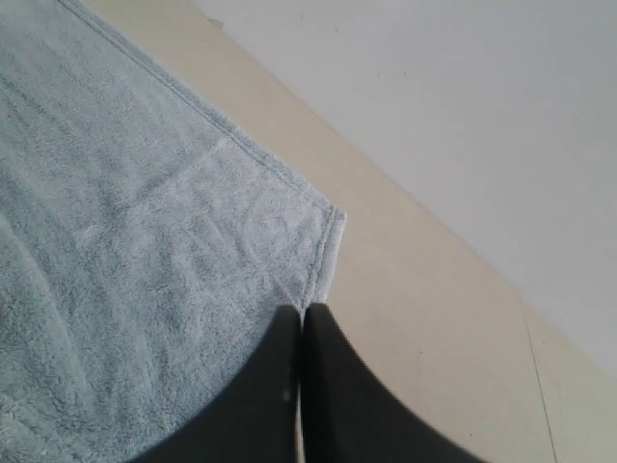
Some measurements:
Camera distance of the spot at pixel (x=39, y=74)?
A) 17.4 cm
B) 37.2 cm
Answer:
B
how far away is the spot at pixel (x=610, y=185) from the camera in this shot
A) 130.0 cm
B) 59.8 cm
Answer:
B
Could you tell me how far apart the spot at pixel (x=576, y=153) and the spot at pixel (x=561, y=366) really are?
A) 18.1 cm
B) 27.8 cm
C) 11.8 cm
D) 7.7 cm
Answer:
B
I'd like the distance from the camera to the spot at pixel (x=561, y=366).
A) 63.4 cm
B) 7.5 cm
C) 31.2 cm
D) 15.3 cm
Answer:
A
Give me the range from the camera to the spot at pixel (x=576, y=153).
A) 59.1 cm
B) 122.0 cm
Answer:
A
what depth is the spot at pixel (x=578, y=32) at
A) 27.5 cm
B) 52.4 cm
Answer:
B
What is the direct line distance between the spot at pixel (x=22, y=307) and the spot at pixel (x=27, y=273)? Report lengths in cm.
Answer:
2.1 cm
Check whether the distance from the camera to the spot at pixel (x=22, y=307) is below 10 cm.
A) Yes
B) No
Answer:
B
